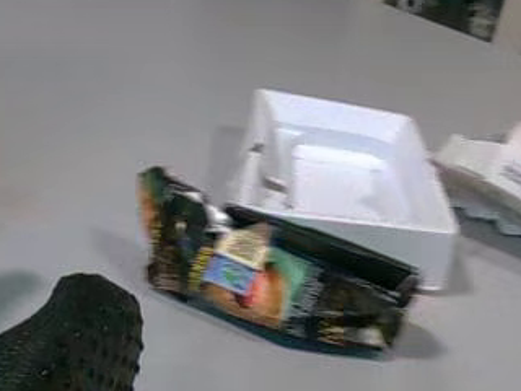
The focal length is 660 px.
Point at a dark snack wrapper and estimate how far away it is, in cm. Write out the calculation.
Position in the image: (264, 271)
Endpoints: (143, 222), (401, 323)
Size in the image = sqrt((401 - 143)**2 + (323 - 222)**2) = 277 px
Actual size ~ 11.3 cm
Distance from the camera = focal length * actual size / size in the image = 660 * 11.3 / 277 = 26.9 cm
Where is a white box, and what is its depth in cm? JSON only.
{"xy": [341, 170], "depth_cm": 39.8}
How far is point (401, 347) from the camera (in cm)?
27.2
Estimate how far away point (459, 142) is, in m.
0.411
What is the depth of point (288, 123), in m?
0.400
